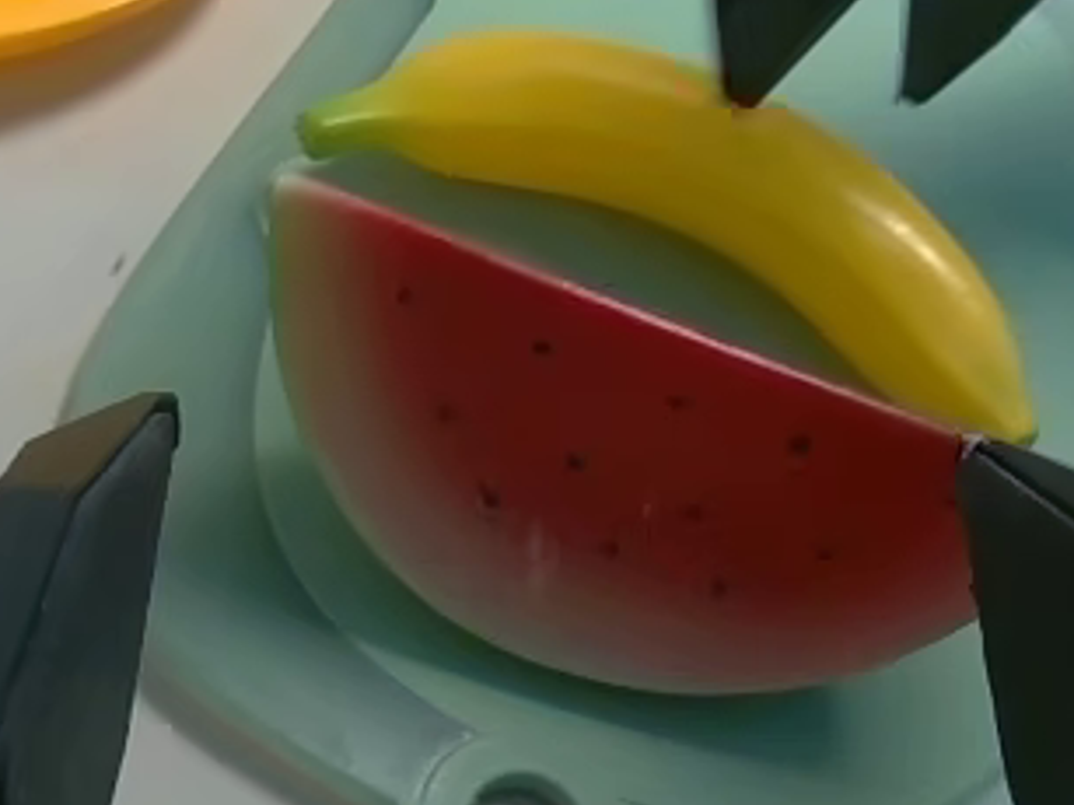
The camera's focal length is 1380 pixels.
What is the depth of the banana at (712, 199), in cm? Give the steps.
Physical size ≈ 14.0 cm
Edges: (399, 66), (1008, 325)
Apparent size = √((1008 − 399)² + (325 − 66)²) = 662 px
Distance from the camera = focal length × physical size ÷ apparent size = 1380 × 14.0 ÷ 662 = 29.2 cm
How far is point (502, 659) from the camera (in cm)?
23.1
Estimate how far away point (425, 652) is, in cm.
23.0
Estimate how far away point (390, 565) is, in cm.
22.2
